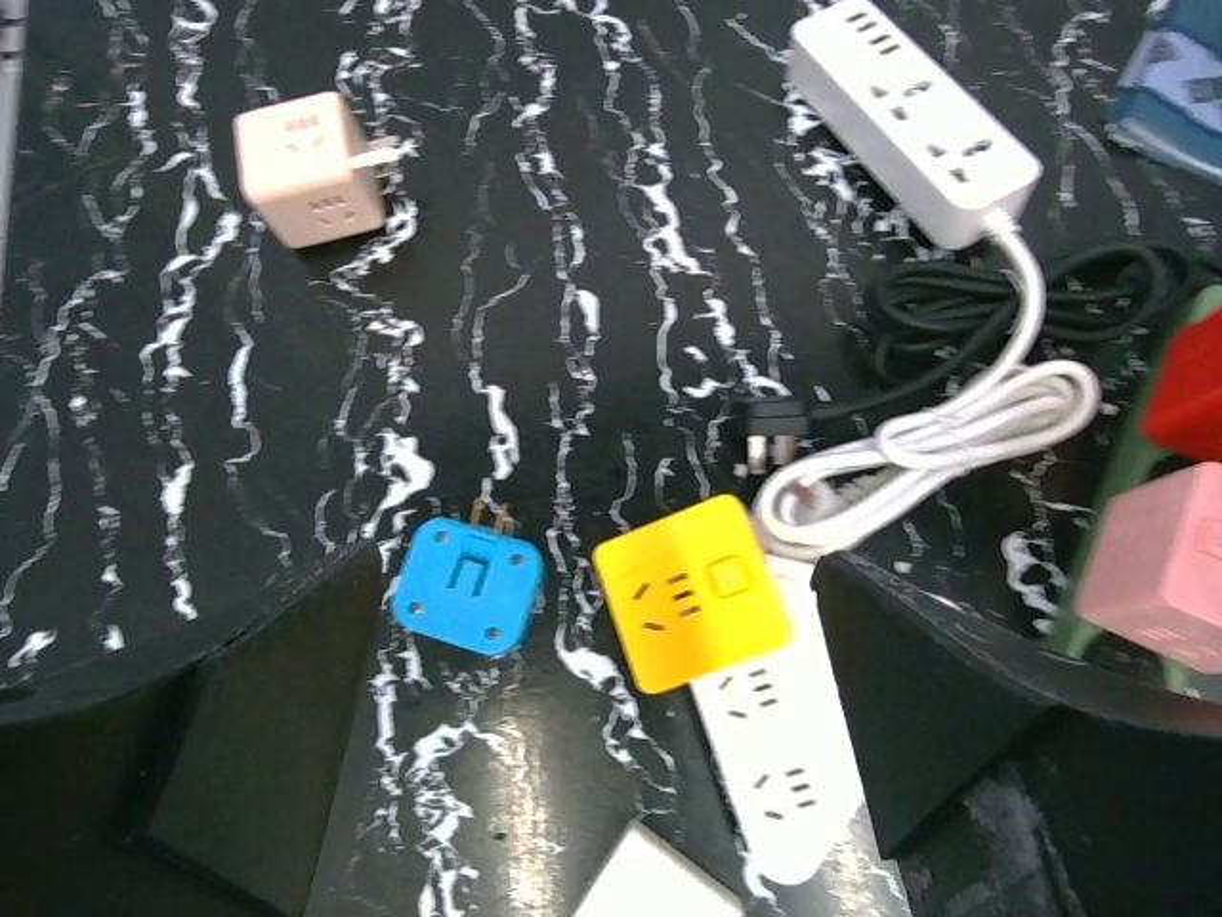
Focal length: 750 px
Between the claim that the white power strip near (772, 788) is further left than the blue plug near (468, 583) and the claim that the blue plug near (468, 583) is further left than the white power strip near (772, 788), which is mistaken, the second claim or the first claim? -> The first claim.
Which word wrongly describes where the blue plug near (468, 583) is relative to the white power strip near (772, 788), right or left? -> Right.
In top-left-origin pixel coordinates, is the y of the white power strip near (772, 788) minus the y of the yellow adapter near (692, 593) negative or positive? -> Positive.
